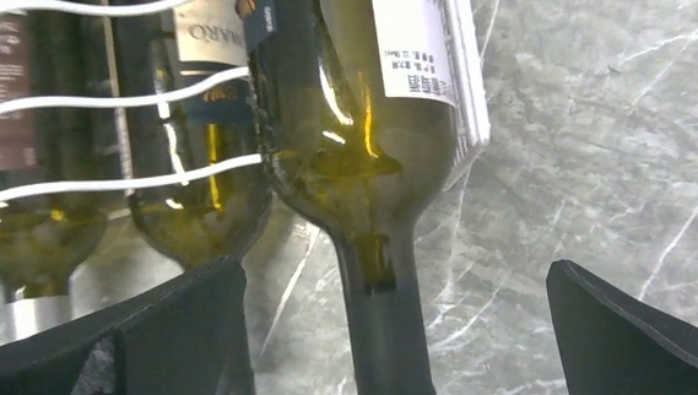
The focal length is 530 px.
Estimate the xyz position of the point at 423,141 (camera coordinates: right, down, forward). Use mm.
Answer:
(25, -19, 176)

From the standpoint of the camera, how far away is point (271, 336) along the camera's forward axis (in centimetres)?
33.6

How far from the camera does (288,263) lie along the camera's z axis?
0.341m

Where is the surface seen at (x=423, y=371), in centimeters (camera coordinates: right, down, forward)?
(2.7, 6.2, 18.7)

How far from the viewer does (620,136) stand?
34.1 centimetres

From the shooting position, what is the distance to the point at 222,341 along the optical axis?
0.143 meters

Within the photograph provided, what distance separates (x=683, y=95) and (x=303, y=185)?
0.301 metres

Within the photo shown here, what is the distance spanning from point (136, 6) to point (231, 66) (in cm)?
5.1

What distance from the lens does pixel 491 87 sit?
34.9 cm

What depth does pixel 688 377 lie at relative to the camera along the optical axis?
0.068 meters

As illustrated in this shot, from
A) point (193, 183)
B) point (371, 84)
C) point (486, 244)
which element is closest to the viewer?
point (371, 84)

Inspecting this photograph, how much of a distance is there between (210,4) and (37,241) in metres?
0.149

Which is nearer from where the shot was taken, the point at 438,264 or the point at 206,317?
the point at 206,317

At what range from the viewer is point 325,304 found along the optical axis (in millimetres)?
337

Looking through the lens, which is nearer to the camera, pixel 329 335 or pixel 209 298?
pixel 209 298

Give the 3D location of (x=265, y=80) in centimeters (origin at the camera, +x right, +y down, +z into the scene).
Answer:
(-2.7, -3.9, 18.3)

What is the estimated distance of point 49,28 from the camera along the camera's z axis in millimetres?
296

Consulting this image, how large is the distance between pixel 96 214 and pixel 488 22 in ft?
0.882

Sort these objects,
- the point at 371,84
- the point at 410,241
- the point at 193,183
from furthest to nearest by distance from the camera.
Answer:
the point at 193,183 → the point at 410,241 → the point at 371,84

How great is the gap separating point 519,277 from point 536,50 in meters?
0.154

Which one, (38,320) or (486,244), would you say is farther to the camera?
(486,244)

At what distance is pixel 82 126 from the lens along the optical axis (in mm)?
303

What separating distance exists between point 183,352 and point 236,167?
16.9cm
